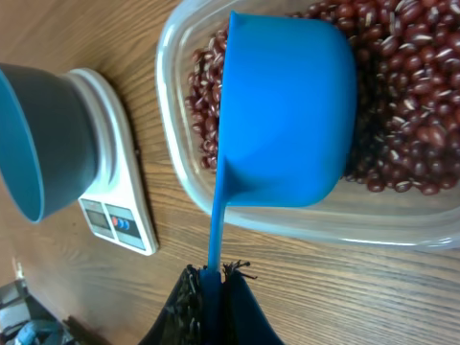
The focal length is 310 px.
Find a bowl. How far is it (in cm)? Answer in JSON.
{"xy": [411, 220], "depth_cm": 10.9}
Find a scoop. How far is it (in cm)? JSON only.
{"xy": [287, 90], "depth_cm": 10.5}
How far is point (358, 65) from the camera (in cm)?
13.6
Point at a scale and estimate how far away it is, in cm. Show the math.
Position in the image: (113, 202)
Edges: (81, 68), (123, 247)
Apparent size = √((123 - 81)² + (247 - 68)²) = 184 px
Physical size ≈ 21.8 cm
Depth = focal length × physical size / apparent size = 310 × 21.8 / 184 = 36.7 cm
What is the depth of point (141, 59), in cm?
29.9
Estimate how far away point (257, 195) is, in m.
0.111
